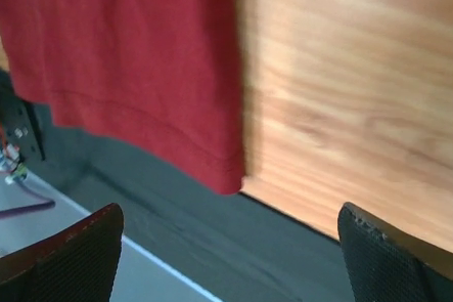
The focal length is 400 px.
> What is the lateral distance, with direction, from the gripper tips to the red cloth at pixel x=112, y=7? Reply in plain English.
To line the gripper up with the red cloth at pixel x=112, y=7, it needs to move 2.5 inches left.
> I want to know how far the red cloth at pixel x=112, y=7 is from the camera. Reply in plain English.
The camera is separated from the red cloth at pixel x=112, y=7 by 8.2 inches.
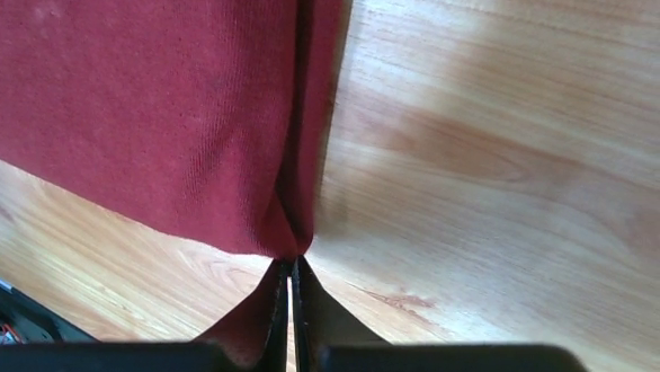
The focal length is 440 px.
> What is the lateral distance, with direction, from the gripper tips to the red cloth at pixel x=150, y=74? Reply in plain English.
To line the gripper up with the red cloth at pixel x=150, y=74, it needs to move 1.5 inches left.
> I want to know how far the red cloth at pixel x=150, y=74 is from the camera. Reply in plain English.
The camera is separated from the red cloth at pixel x=150, y=74 by 4.7 inches.
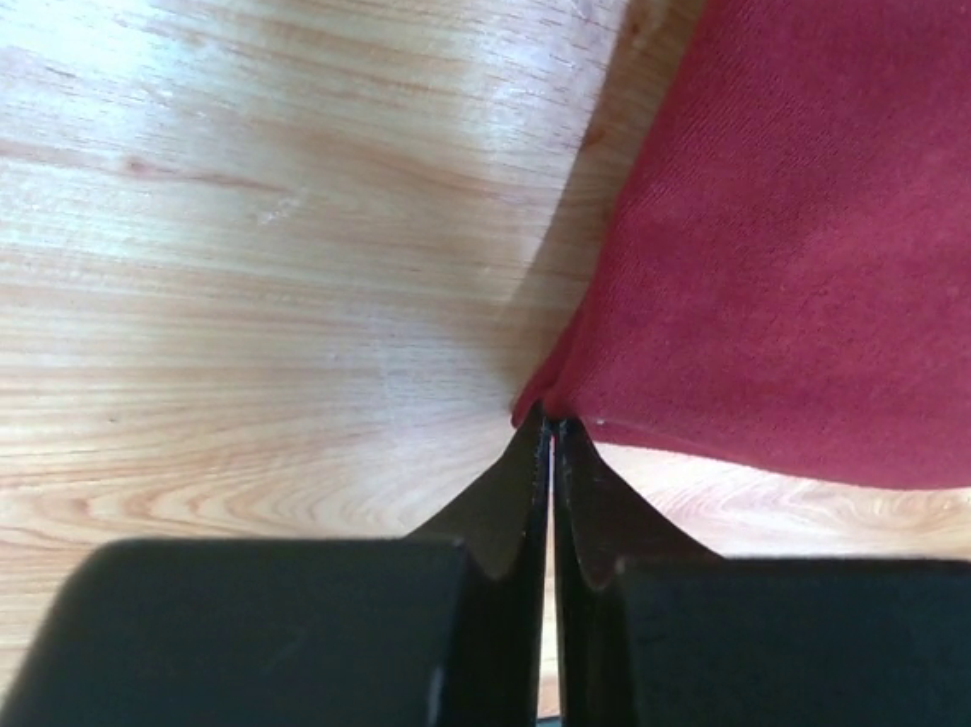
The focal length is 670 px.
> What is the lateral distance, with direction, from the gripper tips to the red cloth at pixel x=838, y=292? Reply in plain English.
To line the gripper up with the red cloth at pixel x=838, y=292, it needs to move 2.3 inches right.
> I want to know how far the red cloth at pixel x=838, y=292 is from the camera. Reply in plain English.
The camera is separated from the red cloth at pixel x=838, y=292 by 5.3 inches.
